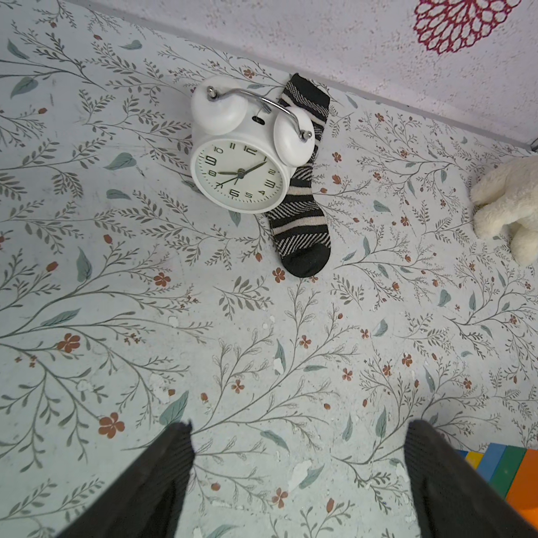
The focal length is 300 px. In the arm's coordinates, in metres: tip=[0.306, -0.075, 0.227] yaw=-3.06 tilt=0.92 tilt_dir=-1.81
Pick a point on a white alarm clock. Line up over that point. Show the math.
White alarm clock: pixel (253, 141)
Where the gripper would land: (215, 411)
Offset right in the picture: about -0.004 m
Offset up in the picture: about 0.212 m
Picture right, in the arm's axes = (cos(yaw), sin(yaw)) = (cos(-3.06), sin(-3.06)) = (-0.997, -0.082)
Picture up, in the arm's axes = (-sin(yaw), cos(yaw)) = (0.082, -0.997)
Move = offset right * picture right + offset up * picture up = -0.004 * (-0.997, -0.082) + 0.212 * (0.082, -0.997) = (0.021, -0.211) m
Target = tip + move = (0.306, -0.075) + (0.021, -0.211) = (0.327, -0.286) m
Distance to move = sqrt(0.021^2 + (-0.211)^2) = 0.212 m
Lined up before the move (within 0.02 m)? 0.212 >= 0.02, so no
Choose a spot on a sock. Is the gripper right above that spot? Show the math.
Sock: pixel (298, 223)
Where the gripper would land: (215, 411)
Offset right in the picture: about 0.077 m
Offset up in the picture: about 0.202 m
Picture right, in the arm's axes = (cos(yaw), sin(yaw)) = (cos(-3.06), sin(-3.06)) = (-0.997, -0.082)
Picture up, in the arm's axes = (-sin(yaw), cos(yaw)) = (0.082, -0.997)
Move = offset right * picture right + offset up * picture up = 0.077 * (-0.997, -0.082) + 0.202 * (0.082, -0.997) = (-0.060, -0.208) m
Target = tip + move = (0.306, -0.075) + (-0.060, -0.208) = (0.246, -0.283) m
Distance to move = sqrt((-0.060)^2 + (-0.208)^2) = 0.216 m
Lined up (within 0.02 m)? 0.216 >= 0.02, so no
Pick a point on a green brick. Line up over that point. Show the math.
Green brick: pixel (514, 453)
Where the gripper would land: (215, 411)
Offset right in the picture: about 0.293 m
Offset up in the picture: about -0.038 m
Picture right, in the arm's axes = (cos(yaw), sin(yaw)) = (cos(-3.06), sin(-3.06)) = (-0.997, -0.082)
Picture up, in the arm's axes = (-sin(yaw), cos(yaw)) = (0.082, -0.997)
Move = offset right * picture right + offset up * picture up = 0.293 * (-0.997, -0.082) + (-0.038) * (0.082, -0.997) = (-0.295, 0.014) m
Target = tip + move = (0.306, -0.075) + (-0.295, 0.014) = (0.011, -0.061) m
Distance to move = sqrt((-0.295)^2 + 0.014^2) = 0.295 m
Lined up before the move (within 0.02 m)? 0.295 >= 0.02, so no
